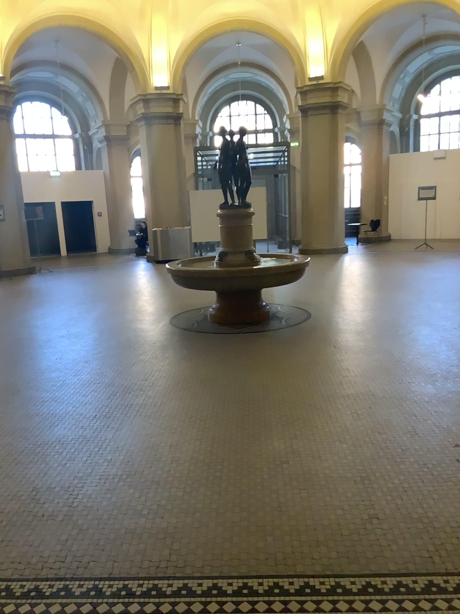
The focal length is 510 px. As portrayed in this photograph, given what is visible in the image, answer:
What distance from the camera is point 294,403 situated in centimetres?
393

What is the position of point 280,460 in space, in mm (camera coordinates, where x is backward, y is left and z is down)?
(-3057, -308, 962)

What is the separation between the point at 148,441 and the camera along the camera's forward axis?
3393 mm

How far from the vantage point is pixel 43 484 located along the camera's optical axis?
2.90 metres

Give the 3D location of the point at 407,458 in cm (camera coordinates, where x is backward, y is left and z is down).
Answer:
(-299, -105, 93)

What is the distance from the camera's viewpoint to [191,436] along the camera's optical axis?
344 cm

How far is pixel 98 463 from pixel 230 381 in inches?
63.5

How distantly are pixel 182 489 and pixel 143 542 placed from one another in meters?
0.46

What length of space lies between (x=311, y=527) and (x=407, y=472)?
0.75 metres

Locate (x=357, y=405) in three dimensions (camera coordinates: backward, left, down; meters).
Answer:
(-3.81, -0.96, 0.79)

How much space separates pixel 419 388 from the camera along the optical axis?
4.07 meters

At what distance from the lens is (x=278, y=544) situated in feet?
7.56

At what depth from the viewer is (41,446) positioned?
3383 mm

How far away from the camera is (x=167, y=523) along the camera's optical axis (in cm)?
250

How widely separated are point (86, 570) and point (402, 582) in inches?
51.8

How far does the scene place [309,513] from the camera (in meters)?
2.52
